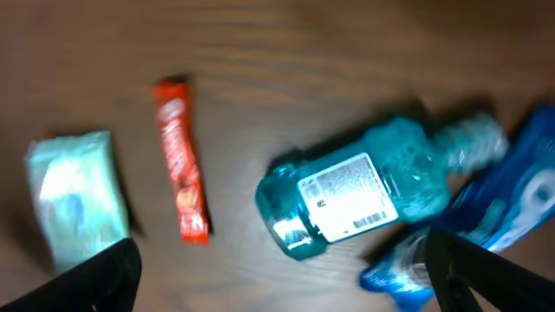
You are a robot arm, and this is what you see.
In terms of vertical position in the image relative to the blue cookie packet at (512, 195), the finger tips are further down.
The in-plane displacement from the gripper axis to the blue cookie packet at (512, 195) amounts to 15.9 cm right and 3.2 cm down.
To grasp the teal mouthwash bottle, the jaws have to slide right.
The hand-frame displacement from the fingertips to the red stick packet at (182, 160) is 8.2 cm left, 3.6 cm down and 15.0 cm forward.
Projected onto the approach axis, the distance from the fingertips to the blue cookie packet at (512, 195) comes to 8.9 cm.
